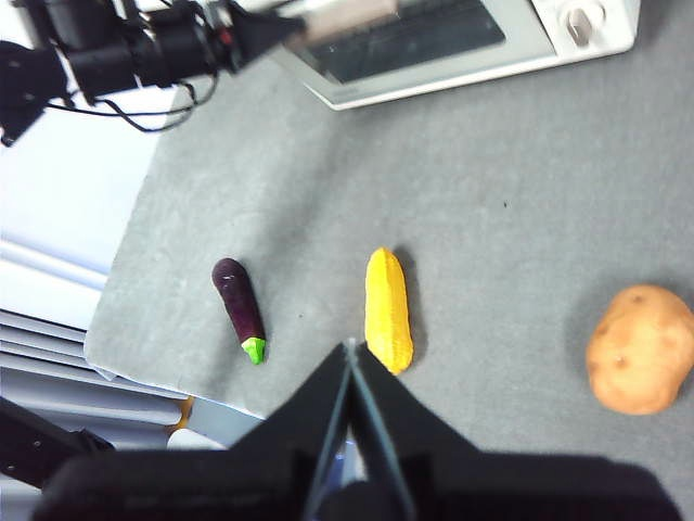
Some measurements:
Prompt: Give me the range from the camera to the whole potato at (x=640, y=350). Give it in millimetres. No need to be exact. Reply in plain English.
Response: I'd estimate 329 mm.

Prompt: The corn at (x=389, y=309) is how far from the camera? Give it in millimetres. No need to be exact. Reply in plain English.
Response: It's about 484 mm away.

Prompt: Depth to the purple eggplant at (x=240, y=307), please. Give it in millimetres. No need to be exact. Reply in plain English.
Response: Depth: 633 mm.

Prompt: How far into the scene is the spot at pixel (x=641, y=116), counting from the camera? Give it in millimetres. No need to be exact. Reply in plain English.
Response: Approximately 439 mm.

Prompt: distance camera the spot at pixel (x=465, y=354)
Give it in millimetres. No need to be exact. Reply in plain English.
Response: Depth: 460 mm.

